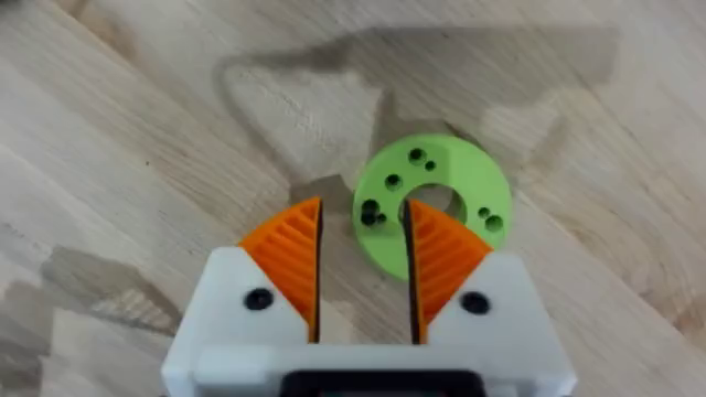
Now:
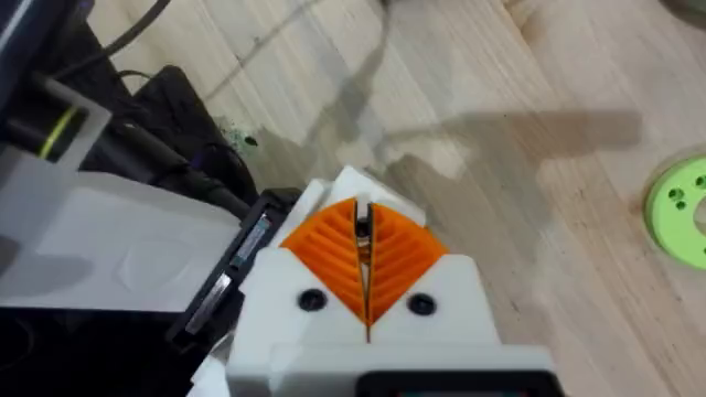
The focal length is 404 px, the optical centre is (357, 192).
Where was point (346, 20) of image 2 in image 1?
out of view
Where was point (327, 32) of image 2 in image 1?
out of view
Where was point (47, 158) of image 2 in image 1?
out of view
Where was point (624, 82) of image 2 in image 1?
[265, 75]
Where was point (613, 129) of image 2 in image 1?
[280, 139]
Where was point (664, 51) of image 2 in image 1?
[293, 21]
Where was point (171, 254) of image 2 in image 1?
out of view
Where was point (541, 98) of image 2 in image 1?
[178, 126]
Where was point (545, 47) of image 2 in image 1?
[150, 57]
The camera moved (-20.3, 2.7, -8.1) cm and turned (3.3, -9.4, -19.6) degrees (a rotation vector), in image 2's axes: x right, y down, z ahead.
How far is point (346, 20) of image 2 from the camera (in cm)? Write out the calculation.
Same point in image 1: out of view, so can't triangulate
Depth ≈ 37.0 cm
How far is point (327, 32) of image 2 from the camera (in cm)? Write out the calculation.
Same point in image 1: out of view, so can't triangulate
Depth ≈ 37.7 cm
